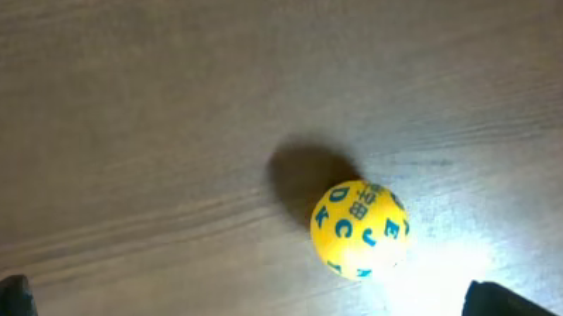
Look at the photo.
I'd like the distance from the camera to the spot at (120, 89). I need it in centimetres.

29.8 centimetres

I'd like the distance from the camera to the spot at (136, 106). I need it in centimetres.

30.3 centimetres

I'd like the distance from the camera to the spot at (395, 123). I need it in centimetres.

34.1 centimetres

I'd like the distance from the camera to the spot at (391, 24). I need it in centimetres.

32.3 centimetres

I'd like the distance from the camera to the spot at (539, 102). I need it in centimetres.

35.9 centimetres

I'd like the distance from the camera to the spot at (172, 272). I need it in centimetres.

33.7 centimetres

